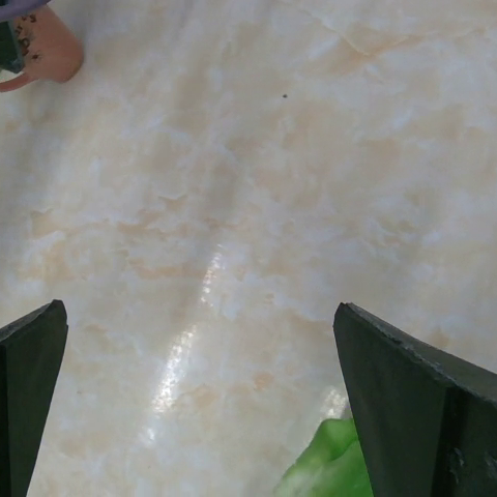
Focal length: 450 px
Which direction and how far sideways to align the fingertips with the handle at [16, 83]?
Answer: 19.0 centimeters to the left
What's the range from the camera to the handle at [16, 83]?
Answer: 44.0 centimeters
